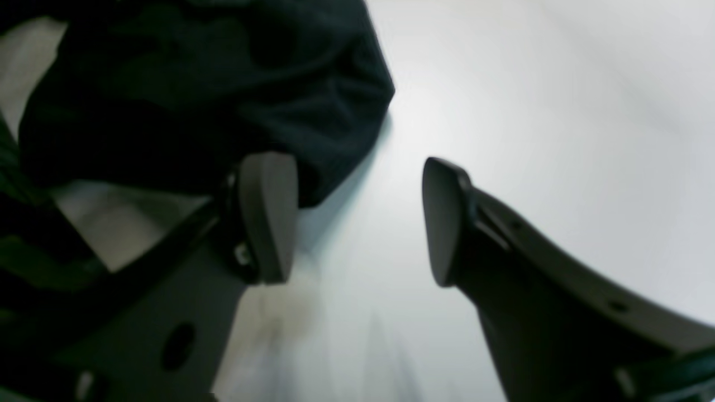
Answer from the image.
Q: Find the depth of the spot at pixel 586,71.
A: Its depth is about 8.7 inches.
Q: Checking: how far is the spot at pixel 618,226 from my camera right now?
A: Roughly 6.8 inches from the viewpoint.
Q: Check the photo: how much farther is the spot at pixel 544,138 than the spot at pixel 342,354?
A: Something like 1.7 inches.
Q: Compute the depth of the spot at pixel 442,340 in camera coordinates.
A: Estimated at 6.1 inches.
